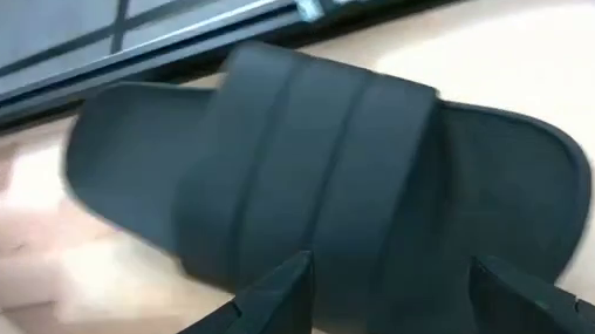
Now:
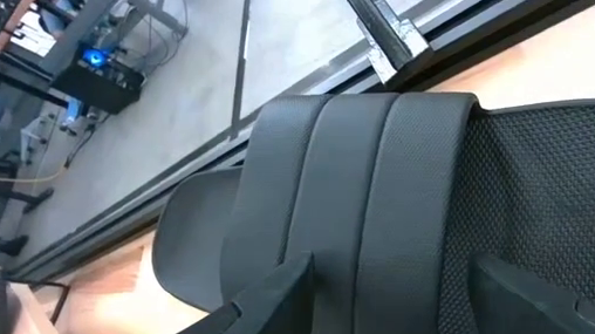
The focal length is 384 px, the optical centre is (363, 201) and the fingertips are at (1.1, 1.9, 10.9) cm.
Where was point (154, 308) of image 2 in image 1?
[33, 210]
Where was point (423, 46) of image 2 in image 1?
out of view
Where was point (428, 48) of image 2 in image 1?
[355, 0]
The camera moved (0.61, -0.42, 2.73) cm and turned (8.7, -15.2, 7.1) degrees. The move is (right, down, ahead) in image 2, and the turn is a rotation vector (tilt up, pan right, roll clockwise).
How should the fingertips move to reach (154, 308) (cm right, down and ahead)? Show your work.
Match in image 1: (33, 210)
Lens distortion: small
Without the rotation = (33, 210) rotated by (-8.7, 15.2, -7.1) degrees = (182, 292)
Parallax in x = 182 − 154 = 28 px
Pixels from centre = 182 − 363 = -181 px
Depth = (focal length × move right − pixels from centre × move ahead) / parallax = (384 × 0.61 − (-181) × 2.73) / 28 = (234.24 − (-494.13)) / 28 = 728.37 / 28 = 26.0 cm
Right of the camera ≈ -14.4 cm
Down from the camera ≈ 7.3 cm
Offset = (right, down, depth) − fingertips = (-14.4, 7.3, 26.0) − (1.1, 1.9, 10.9) = (-15.5, 5.4, 15.1) cm
Would the fingertips close on that exact spot? no
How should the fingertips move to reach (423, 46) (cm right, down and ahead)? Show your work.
Match in image 1: out of view, so can't triangulate
Depth by eye ≈ 16.3 cm
Right of the camera = (x − centre x) × depth / focal length = (423 − 363) × 16.3 / 384 = 2.5 cm
Down from the camera = (y − centre y) × depth / focal length = (46 − 201) × 16.3 / 384 = -6.6 cm
Offset = (right, down, depth) − fingertips = (2.5, -6.6, 16.3) − (1.1, 1.9, 10.9) = (1.4, -8.5, 5.4) cm
Would the fingertips close on that exact spot? no
